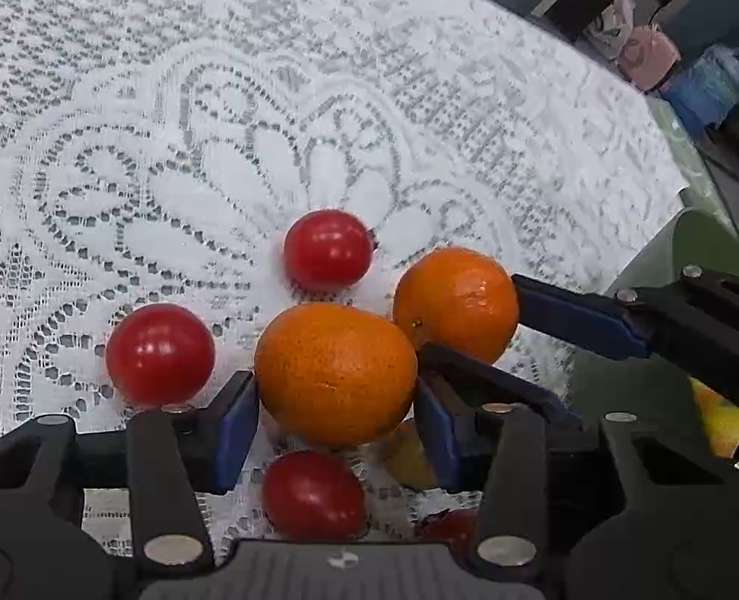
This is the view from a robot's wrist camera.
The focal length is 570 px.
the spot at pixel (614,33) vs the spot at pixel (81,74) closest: the spot at pixel (81,74)
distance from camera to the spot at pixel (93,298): 16.2 cm
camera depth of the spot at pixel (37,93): 17.8 cm
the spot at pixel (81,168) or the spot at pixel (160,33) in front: the spot at pixel (81,168)
